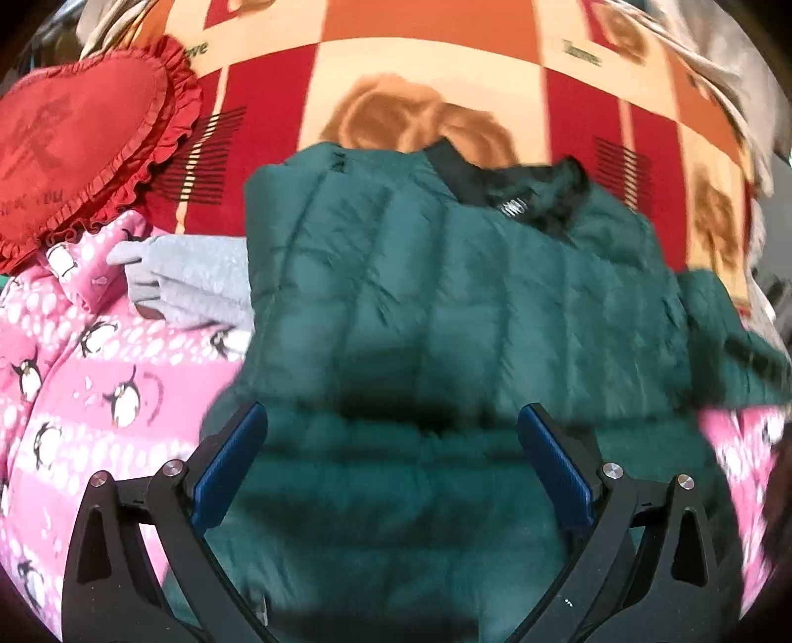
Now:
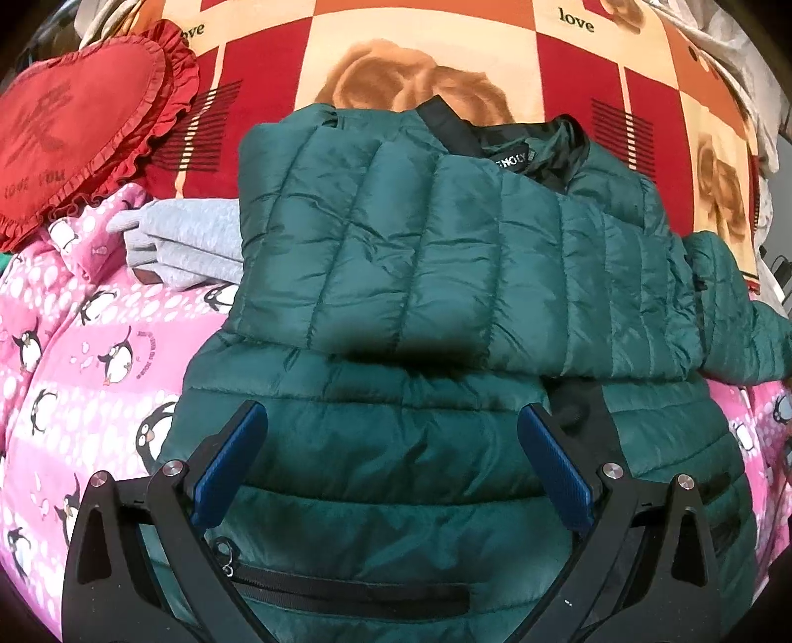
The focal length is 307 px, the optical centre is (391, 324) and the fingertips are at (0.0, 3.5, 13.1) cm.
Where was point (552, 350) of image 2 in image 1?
[553, 408]
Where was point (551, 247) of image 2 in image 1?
[556, 306]
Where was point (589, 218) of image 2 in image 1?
[591, 271]
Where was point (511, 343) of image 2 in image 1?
[516, 401]
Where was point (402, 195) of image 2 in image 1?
[413, 254]
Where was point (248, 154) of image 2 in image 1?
[257, 199]
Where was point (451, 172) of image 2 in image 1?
[461, 228]
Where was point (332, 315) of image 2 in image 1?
[347, 375]
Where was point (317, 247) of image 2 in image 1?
[330, 309]
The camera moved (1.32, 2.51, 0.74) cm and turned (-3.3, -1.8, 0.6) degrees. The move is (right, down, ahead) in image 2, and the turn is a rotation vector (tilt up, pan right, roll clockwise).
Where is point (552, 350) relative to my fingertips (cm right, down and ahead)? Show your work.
Match in image 1: (553, 408)
Lens distortion: too large to triangulate
Depth ≈ 16.0 cm
Right of the camera ≈ 9.3 cm
Down from the camera ≈ 1.5 cm
From the fingertips = (right, down, depth) − fingertips = (9.3, 1.5, 16.0) − (0.0, 3.5, 13.1) = (9.3, -2.0, 2.9) cm
Between the fingers? no
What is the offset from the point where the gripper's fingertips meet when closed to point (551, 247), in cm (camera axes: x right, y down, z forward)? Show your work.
Match in image 1: (556, 306)
Lens distortion: too large to triangulate
Depth ≈ 18.3 cm
Right of the camera ≈ 10.8 cm
Down from the camera ≈ -5.2 cm
From the fingertips = (right, down, depth) − fingertips = (10.8, -5.2, 18.3) − (0.0, 3.5, 13.1) = (10.8, -8.7, 5.2) cm
Between the fingers? no
